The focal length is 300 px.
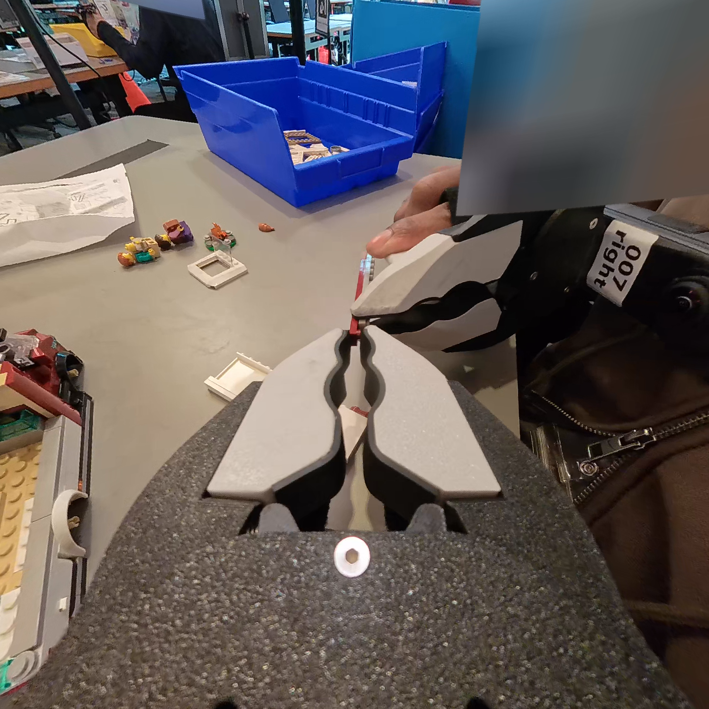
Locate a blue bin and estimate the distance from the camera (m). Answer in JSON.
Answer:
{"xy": [268, 134], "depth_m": 0.329}

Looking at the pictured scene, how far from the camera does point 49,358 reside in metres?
0.17

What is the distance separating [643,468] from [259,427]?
0.17 metres

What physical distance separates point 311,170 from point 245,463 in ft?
1.21

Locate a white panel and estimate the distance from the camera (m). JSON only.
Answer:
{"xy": [234, 377], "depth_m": 0.215}

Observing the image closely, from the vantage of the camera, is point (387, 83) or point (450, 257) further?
point (387, 83)

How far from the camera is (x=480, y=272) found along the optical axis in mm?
150

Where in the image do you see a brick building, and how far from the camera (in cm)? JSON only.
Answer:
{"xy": [27, 441], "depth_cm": 15.9}

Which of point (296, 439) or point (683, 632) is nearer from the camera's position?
point (296, 439)

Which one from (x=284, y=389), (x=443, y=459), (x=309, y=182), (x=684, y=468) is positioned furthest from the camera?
(x=309, y=182)

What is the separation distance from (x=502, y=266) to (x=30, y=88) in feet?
6.85

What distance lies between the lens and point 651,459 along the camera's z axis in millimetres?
136

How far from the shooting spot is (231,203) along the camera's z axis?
1.275 feet

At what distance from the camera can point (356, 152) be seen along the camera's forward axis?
0.37 m

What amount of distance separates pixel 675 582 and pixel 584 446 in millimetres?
68

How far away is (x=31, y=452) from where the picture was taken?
0.522ft

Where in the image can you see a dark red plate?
(360,284)

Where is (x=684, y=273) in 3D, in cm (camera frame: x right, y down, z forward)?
(14.6, -3.6, 13.2)

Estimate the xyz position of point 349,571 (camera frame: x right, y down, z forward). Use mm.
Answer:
(-1, 38, 52)

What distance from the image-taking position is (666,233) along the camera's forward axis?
0.462 ft

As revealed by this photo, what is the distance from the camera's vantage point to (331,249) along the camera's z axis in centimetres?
32.9

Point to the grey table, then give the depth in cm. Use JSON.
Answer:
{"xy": [115, 326], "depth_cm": 24.5}
